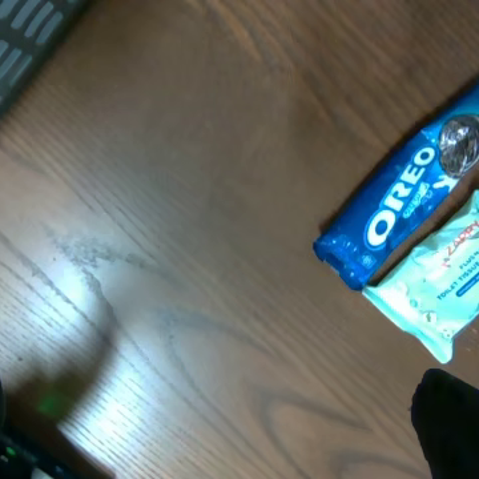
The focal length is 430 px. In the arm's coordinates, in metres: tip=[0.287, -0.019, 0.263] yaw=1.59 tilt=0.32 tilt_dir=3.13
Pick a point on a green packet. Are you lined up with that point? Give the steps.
Green packet: pixel (478, 257)
Spot straight below the gripper: (200, 236)
Offset right in the picture ~ 0.209 m
Offset up in the picture ~ -0.007 m
Picture right, in the arm's axes = (cos(yaw), sin(yaw)) = (cos(1.59), sin(1.59)) = (-0.019, 1.000)
Picture up, in the arm's axes = (-sin(yaw), cos(yaw)) = (-1.000, -0.019)
Move = offset right * picture right + offset up * picture up = 0.209 * (-0.019, 1.000) + (-0.007) * (-1.000, -0.019) = (0.003, 0.209) m
Target = tip + move = (0.287, -0.019) + (0.003, 0.209) = (0.290, 0.190) m
Length of the move = sqrt(0.003**2 + 0.209**2) = 0.209 m
Lined up (within 0.02 m)? 0.209 >= 0.02, so no
